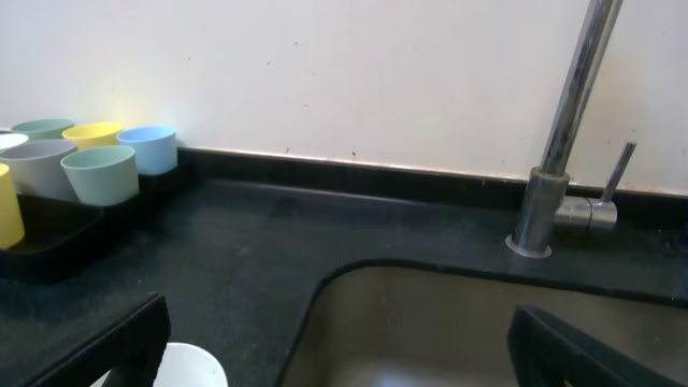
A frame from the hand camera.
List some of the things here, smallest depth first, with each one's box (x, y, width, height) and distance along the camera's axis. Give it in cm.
1. metal faucet: [506, 0, 129, 258], 35.5 cm
2. sink basin: [280, 267, 408, 120], 38.0 cm
3. light green cup: [61, 145, 78, 61], 39.1 cm
4. gray cup: [0, 140, 77, 61], 40.2 cm
5. black tray: [0, 160, 196, 124], 41.0 cm
6. blue cup: [117, 126, 60, 49], 46.9 cm
7. yellow cup: [62, 123, 61, 27], 50.5 cm
8. light green cup: [11, 118, 63, 23], 51.9 cm

